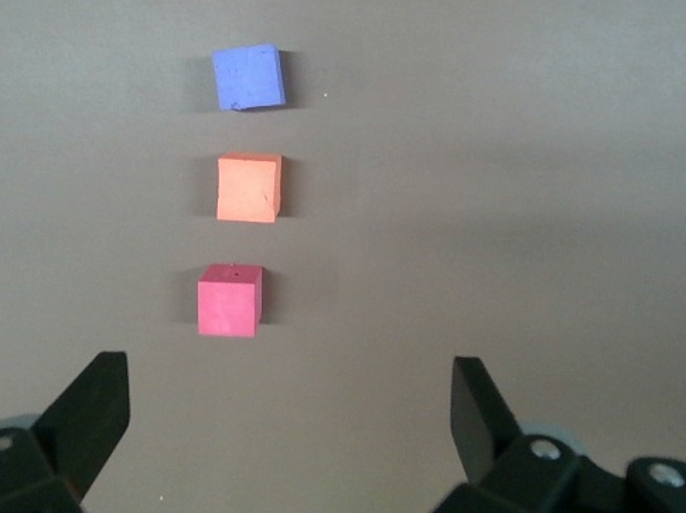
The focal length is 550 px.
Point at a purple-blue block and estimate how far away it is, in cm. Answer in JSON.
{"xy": [246, 71], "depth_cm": 53.7}
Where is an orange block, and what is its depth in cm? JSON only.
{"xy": [246, 174], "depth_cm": 55.1}
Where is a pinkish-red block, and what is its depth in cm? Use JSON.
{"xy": [228, 286], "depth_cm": 57.0}
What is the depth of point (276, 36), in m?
0.589
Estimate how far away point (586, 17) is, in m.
0.583
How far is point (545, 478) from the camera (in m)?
0.097
